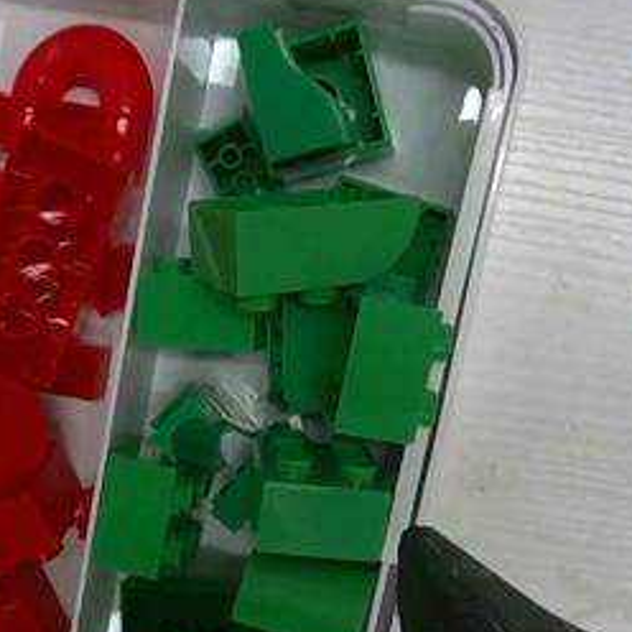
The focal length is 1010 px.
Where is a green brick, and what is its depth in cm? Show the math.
Position in the image: (324, 498)
Endpoints: (260, 488), (392, 500)
Apparent span = sqrt((392 - 260)^2 + (500 - 488)^2) = 133 px
Actual span: about 3.2 cm
Depth = focal length * actual span / apparent span = 1010 * 3.2 / 133 = 24.3 cm
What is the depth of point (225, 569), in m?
0.297
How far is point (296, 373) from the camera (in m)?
0.255
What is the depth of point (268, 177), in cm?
26.8
